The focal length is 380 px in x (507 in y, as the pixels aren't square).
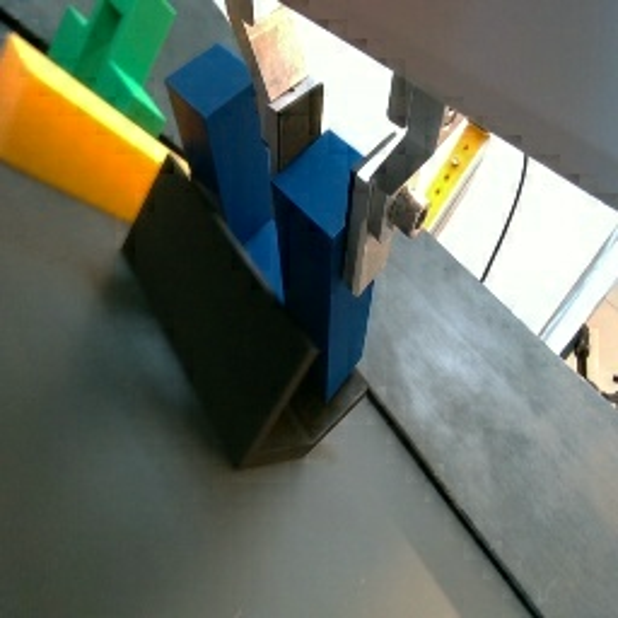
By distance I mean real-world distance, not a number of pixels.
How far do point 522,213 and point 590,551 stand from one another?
0.335 meters

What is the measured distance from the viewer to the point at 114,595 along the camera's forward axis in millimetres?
87

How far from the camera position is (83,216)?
0.664 ft

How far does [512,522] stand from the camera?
312 mm

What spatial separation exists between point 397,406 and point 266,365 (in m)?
0.241

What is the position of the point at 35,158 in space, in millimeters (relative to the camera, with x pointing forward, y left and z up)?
(187, 133, 58)

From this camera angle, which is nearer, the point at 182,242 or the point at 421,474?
the point at 182,242

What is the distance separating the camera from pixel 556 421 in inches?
14.28

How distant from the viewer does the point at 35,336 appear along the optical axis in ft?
0.401

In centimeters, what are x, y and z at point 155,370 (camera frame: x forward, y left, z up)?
(15.8, 6.1, -1.8)

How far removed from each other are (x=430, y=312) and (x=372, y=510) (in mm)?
248

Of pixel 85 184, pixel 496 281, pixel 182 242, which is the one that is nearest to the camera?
pixel 182 242

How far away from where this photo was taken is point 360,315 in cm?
17.4

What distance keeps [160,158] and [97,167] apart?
38 millimetres

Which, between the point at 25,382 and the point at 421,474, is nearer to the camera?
the point at 25,382

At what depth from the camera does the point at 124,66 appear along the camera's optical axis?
30.8cm

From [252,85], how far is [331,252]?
0.244ft

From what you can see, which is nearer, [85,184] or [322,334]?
[322,334]

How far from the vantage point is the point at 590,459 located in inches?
13.60

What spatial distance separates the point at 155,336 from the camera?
0.174 metres

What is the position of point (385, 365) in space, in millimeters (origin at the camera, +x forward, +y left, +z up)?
(383, -84, -41)

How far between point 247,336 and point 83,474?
0.231 ft

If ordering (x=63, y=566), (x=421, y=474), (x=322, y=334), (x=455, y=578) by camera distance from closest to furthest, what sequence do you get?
(x=63, y=566) → (x=322, y=334) → (x=455, y=578) → (x=421, y=474)
